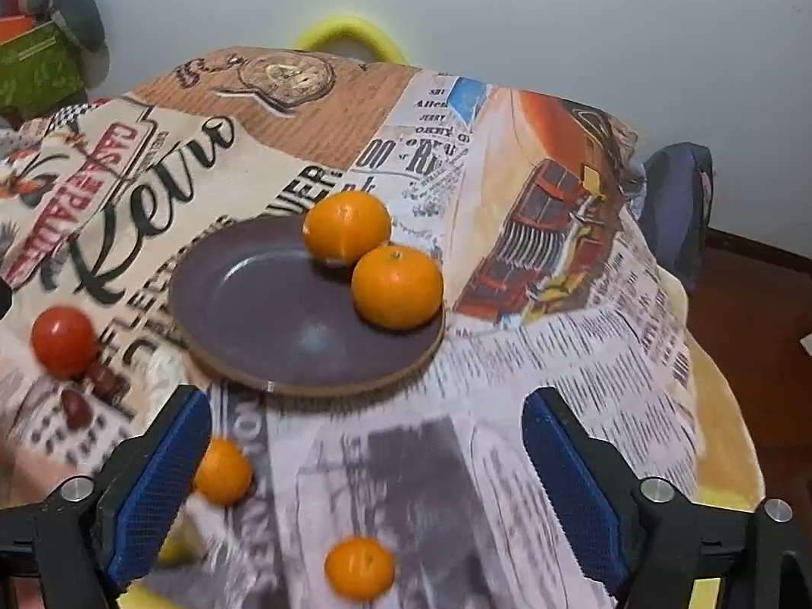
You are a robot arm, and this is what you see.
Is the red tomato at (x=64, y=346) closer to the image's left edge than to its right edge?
yes
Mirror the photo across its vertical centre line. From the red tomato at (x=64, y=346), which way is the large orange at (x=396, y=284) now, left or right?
left
